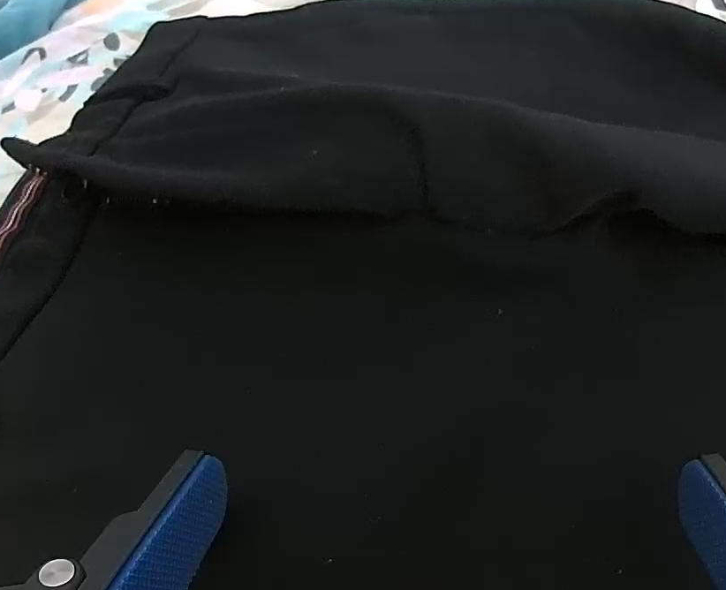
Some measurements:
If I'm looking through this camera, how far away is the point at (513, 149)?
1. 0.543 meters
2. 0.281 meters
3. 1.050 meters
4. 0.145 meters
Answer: 4. 0.145 meters
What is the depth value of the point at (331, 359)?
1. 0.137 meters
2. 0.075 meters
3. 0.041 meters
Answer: 1. 0.137 meters
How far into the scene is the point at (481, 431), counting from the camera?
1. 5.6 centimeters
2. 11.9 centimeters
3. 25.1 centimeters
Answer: 2. 11.9 centimeters
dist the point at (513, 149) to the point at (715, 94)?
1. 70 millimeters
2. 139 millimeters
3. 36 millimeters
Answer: 2. 139 millimeters
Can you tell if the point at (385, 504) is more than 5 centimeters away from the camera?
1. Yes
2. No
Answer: 1. Yes
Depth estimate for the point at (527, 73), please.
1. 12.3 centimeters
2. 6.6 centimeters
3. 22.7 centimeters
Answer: 3. 22.7 centimeters
